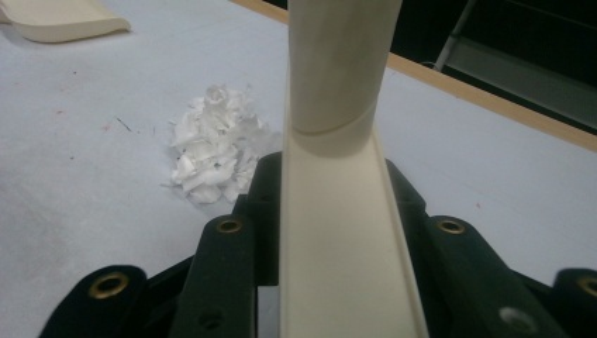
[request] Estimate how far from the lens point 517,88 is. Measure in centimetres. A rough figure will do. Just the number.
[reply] 140
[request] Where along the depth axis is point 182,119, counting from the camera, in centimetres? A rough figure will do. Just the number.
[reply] 25
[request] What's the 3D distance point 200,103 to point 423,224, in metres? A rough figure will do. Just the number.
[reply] 0.25
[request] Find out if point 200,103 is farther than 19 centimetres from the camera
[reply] yes
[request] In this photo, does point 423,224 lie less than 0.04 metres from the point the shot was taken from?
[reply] no
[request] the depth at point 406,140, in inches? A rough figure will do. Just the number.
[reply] 11
